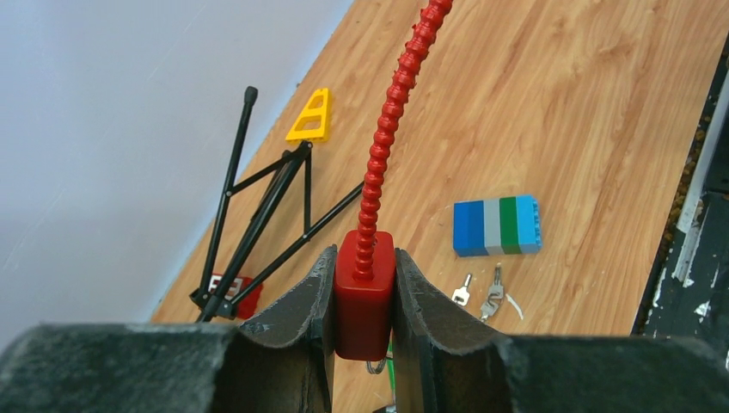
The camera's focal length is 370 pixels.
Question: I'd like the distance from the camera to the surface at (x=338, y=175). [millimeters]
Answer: Roughly 654 millimeters

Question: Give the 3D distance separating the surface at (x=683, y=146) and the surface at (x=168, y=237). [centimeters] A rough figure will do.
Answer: Roughly 82 centimeters

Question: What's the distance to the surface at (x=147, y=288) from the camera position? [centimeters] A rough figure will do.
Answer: Roughly 71 centimeters

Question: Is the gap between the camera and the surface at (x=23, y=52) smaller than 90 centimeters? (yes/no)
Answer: Yes

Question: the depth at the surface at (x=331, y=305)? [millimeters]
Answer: Roughly 103 millimeters

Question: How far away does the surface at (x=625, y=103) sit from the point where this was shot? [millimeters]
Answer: Roughly 478 millimeters

